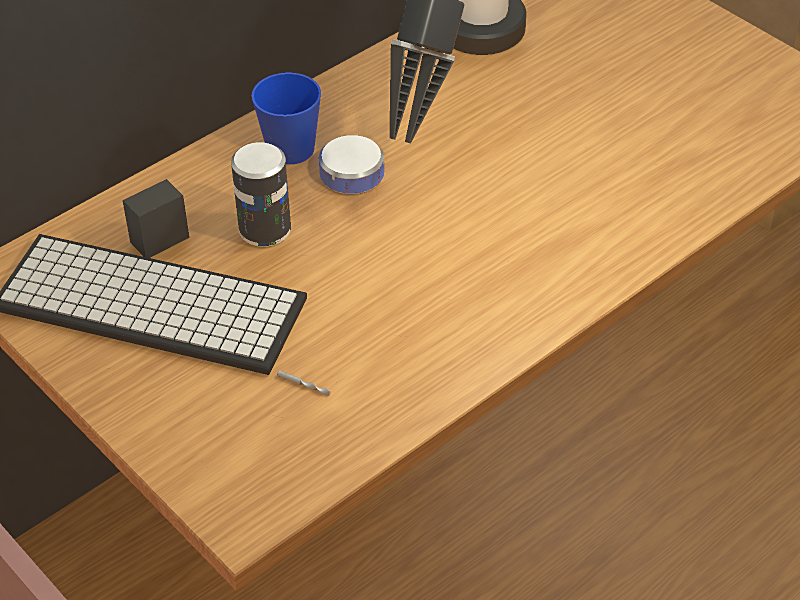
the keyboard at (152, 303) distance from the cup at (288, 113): 0.37 meters
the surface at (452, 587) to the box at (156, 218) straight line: 1.06 meters
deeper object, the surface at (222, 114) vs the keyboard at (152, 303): the surface at (222, 114)
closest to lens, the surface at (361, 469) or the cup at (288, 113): the surface at (361, 469)
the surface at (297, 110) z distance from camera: 2.12 meters
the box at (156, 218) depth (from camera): 1.95 meters
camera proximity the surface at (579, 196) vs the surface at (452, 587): the surface at (579, 196)
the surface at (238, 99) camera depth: 2.58 meters
